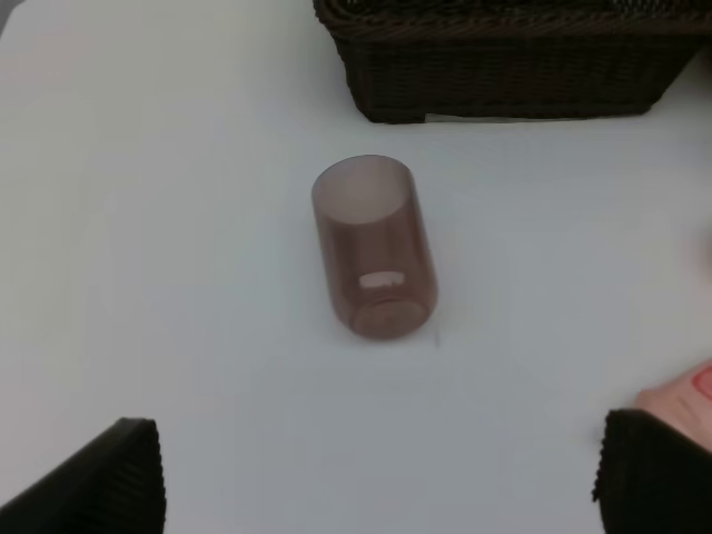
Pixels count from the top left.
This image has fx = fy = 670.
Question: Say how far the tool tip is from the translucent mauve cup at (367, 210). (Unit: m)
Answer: About 0.294m

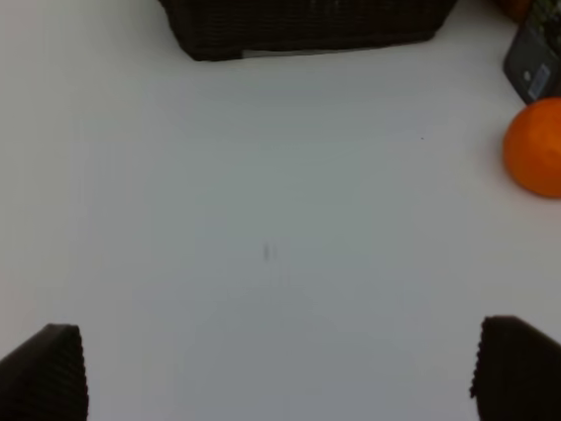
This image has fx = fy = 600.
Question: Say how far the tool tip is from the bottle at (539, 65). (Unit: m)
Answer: About 0.447m

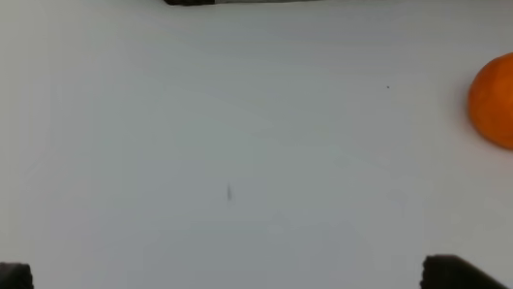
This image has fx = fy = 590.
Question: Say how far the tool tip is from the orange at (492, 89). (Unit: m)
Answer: About 0.390m

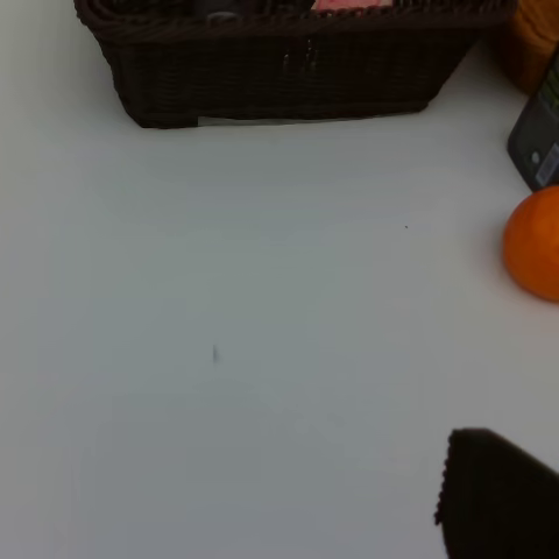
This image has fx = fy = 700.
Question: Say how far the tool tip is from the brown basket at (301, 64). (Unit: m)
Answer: About 0.420m

